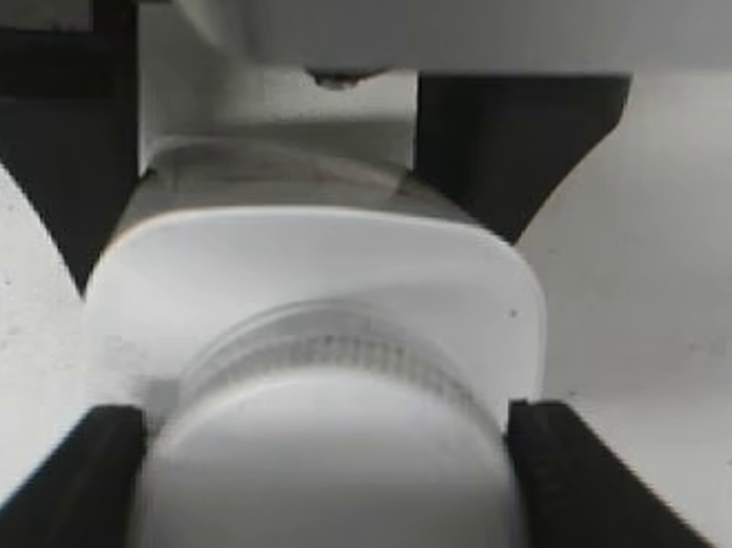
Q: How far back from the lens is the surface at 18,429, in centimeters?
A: Approx. 23 cm.
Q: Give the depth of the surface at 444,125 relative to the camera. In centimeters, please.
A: Approx. 17 cm.
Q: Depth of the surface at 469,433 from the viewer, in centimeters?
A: Approx. 10 cm.
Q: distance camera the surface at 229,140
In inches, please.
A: Approx. 8 in.
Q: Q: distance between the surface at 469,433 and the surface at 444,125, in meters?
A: Approx. 0.09 m.
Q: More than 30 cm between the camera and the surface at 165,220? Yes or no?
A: No.
